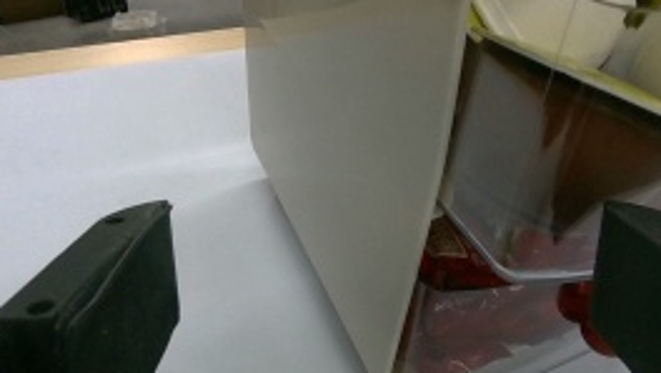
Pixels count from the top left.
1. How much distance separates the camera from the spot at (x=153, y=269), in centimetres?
approximately 9.0 centimetres
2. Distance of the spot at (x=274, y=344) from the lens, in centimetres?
approximately 21.9 centimetres
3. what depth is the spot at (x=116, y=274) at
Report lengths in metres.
approximately 0.078 metres
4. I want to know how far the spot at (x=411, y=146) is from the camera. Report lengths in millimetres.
approximately 123 millimetres
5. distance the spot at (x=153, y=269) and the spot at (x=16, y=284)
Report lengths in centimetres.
approximately 18.5 centimetres
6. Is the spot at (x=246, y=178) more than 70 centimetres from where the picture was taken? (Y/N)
N
